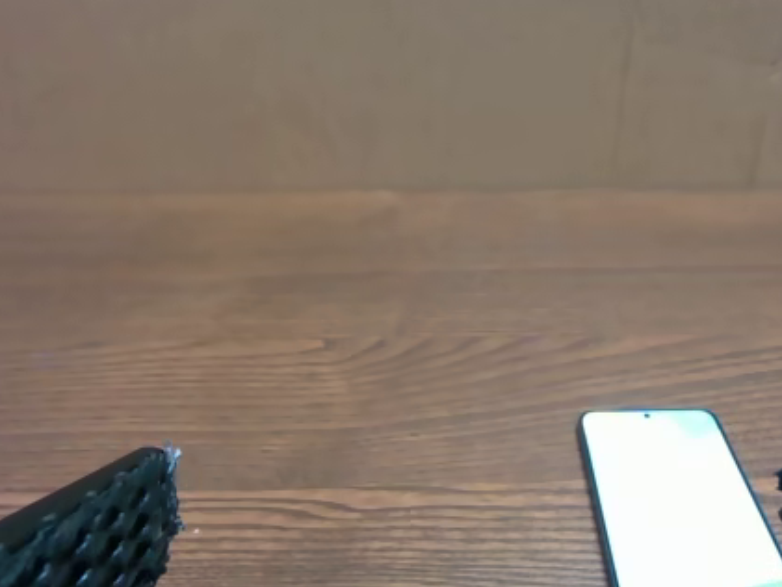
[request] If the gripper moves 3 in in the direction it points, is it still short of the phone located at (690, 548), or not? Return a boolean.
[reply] True
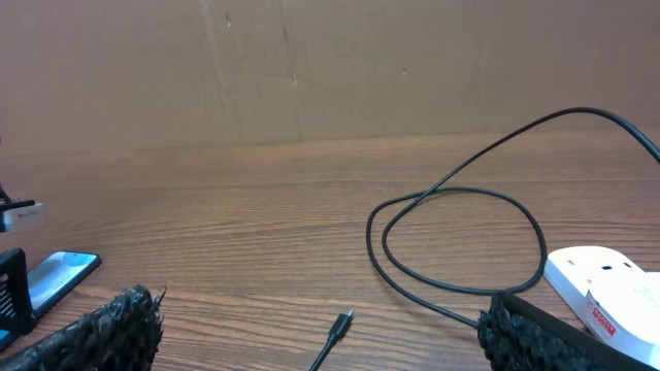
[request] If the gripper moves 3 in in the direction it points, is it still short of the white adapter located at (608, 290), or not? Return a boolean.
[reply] True
